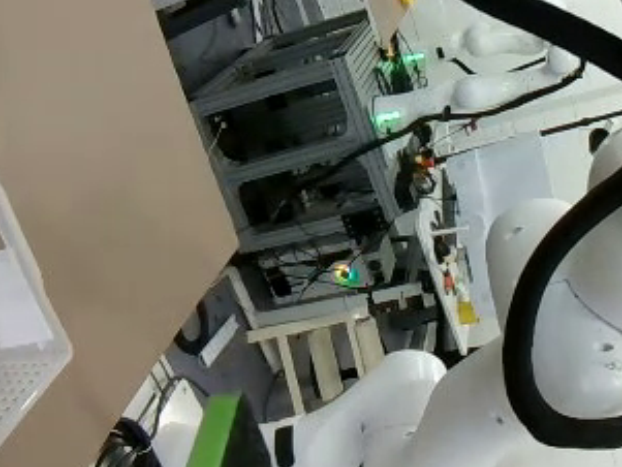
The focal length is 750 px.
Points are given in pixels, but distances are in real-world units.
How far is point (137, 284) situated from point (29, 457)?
0.260m

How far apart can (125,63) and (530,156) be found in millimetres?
1713

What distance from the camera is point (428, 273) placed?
2.636 metres

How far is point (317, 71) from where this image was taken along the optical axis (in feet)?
7.524

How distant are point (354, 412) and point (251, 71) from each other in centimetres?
179.7

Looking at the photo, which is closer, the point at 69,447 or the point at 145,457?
the point at 69,447

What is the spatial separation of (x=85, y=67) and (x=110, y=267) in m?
0.219

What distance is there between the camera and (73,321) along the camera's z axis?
69.9 cm

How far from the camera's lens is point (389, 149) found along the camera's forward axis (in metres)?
2.517

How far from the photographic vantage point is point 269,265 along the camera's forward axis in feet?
9.521

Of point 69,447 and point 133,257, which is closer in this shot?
point 69,447

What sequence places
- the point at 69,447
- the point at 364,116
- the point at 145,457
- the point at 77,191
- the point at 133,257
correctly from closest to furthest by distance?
1. the point at 69,447
2. the point at 77,191
3. the point at 133,257
4. the point at 145,457
5. the point at 364,116

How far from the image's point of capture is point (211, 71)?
283.0cm

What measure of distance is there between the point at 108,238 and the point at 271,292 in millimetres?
2186

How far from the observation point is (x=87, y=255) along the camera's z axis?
2.428 ft

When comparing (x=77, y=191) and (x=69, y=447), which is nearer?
(x=69, y=447)

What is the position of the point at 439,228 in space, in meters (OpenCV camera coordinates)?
(0.434, -0.016, 2.536)

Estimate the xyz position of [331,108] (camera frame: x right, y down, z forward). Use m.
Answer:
(0.064, -0.412, 2.468)

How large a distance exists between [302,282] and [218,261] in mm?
1912

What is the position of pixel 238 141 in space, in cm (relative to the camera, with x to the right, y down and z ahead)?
(-26.2, -32.3, 266.3)

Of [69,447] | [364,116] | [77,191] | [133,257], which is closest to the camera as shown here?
[69,447]

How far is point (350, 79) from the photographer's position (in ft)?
7.584

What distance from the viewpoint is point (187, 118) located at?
0.997 metres
